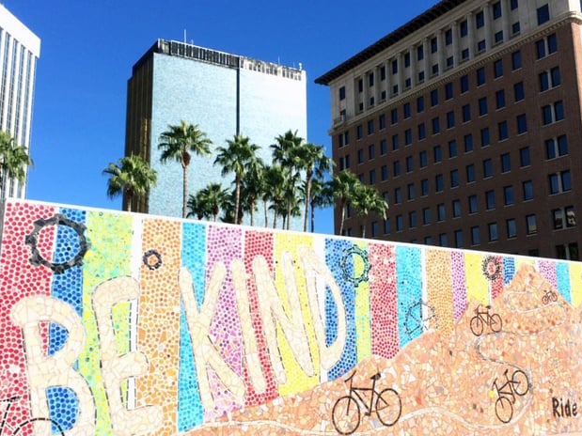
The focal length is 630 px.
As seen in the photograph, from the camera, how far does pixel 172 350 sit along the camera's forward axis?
37.2 ft

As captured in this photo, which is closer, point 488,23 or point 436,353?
point 436,353

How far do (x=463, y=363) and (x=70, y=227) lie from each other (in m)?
9.60

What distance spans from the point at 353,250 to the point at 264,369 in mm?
3478

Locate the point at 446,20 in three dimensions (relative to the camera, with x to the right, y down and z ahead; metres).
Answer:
(17.13, -21.85, 69.76)

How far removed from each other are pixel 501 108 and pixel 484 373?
170 feet

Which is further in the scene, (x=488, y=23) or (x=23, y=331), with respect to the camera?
(x=488, y=23)

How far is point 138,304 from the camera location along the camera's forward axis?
1114 cm

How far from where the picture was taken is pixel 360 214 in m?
59.0

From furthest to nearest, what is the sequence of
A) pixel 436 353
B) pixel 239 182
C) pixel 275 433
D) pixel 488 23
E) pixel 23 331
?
1. pixel 488 23
2. pixel 239 182
3. pixel 436 353
4. pixel 275 433
5. pixel 23 331

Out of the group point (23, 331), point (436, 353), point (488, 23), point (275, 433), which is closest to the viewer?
point (23, 331)

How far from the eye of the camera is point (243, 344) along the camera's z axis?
1217 centimetres

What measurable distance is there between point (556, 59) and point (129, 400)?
187 feet

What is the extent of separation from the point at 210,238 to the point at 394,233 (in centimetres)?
6247

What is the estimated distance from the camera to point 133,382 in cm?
1082

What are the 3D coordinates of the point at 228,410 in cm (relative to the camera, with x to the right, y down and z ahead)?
(-115, 356, 1168)

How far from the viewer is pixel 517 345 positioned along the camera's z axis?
53.4ft

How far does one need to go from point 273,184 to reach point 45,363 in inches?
1484

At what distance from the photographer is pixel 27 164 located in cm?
4068

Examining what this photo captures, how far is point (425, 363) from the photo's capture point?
14557 mm

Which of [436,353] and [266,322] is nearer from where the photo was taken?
[266,322]

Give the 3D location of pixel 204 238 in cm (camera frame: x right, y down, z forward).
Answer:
(-167, 39, 1216)

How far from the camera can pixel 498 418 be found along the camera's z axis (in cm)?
1546
